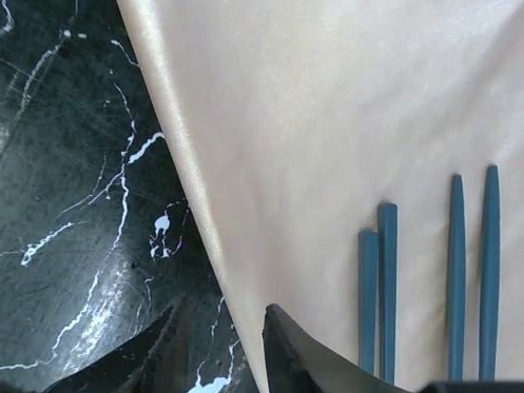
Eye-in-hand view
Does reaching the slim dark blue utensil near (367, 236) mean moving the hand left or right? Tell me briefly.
Right, I think.

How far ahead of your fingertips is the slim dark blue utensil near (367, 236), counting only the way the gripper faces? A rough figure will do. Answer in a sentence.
I'd say 0.05 m.

